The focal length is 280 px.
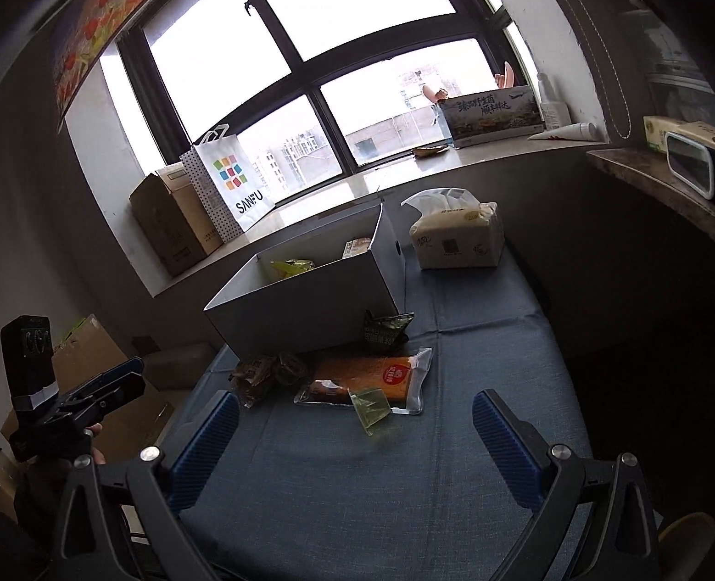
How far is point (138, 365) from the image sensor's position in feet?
0.760

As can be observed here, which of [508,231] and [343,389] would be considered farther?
[508,231]

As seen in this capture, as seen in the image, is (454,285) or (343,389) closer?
(343,389)

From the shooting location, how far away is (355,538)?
160 millimetres

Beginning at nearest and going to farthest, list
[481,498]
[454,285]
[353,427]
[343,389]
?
1. [481,498]
2. [353,427]
3. [343,389]
4. [454,285]

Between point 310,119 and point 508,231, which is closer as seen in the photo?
point 508,231

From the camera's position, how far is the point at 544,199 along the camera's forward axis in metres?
0.467

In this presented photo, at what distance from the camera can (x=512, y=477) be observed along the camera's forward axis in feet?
0.212

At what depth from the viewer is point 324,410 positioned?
298 mm

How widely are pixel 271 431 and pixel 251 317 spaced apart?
166mm

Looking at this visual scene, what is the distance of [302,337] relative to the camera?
0.393m

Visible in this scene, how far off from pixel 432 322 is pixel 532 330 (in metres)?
0.128

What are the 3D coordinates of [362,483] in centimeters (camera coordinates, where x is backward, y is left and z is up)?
(-20.5, -0.5, -16.7)

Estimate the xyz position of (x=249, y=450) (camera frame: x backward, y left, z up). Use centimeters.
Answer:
(-28.1, 12.9, -19.0)

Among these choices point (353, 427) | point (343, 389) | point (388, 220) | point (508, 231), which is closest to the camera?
point (353, 427)

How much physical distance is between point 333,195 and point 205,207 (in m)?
0.527

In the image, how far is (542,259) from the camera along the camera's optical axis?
534 mm

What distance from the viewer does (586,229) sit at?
46.5 cm

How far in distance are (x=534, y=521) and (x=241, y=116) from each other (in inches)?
53.88

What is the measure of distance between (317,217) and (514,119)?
650 mm

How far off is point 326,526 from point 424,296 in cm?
32.4

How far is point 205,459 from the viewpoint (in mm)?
71

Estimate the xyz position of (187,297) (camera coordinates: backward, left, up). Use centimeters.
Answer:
(-83.1, 57.3, -1.3)
